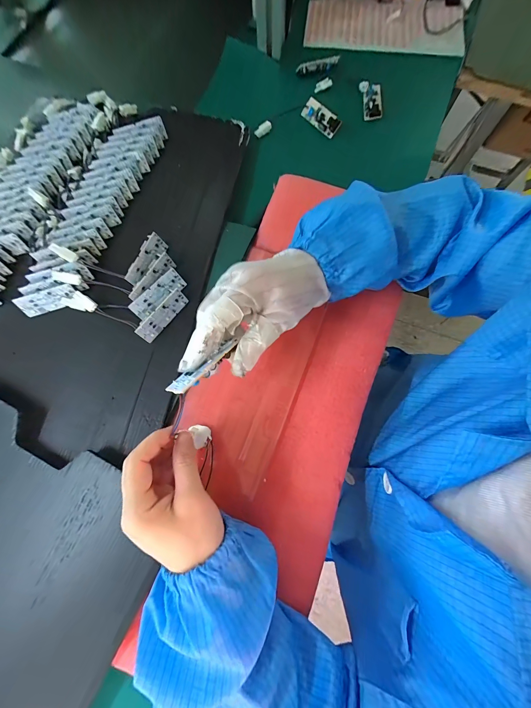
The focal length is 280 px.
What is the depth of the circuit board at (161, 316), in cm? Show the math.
Opposite edges: (183, 294), (140, 337)
Actual size ≈ 6.8 cm
Size in pixels = √((183 − 140)² + (337 − 294)²) = 61 px
Distance from the camera = focal length × actual size / size in pixels = 280 × 6.8 / 61 = 31.2 cm
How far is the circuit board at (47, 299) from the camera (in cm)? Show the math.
Opposite edges: (18, 308), (75, 290)
Actual size ≈ 6.8 cm
Size in pixels = √((75 − 18)² + (308 − 290)²) = 60 px
Distance from the camera = focal length × actual size / size in pixels = 280 × 6.8 / 60 = 31.7 cm
